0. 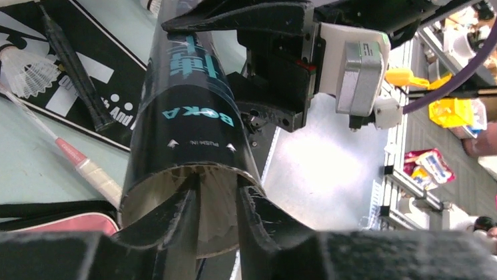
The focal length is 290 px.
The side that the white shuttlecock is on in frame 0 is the left.
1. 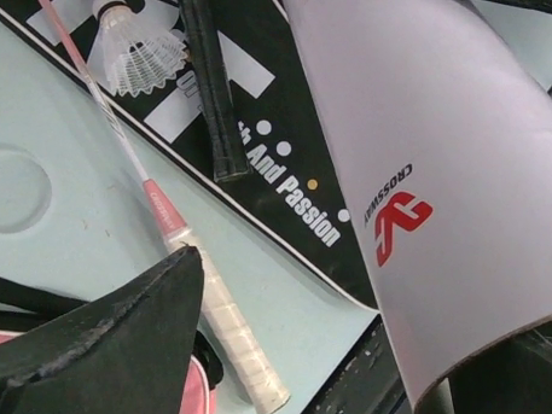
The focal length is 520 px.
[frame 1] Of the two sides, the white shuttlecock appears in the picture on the left.
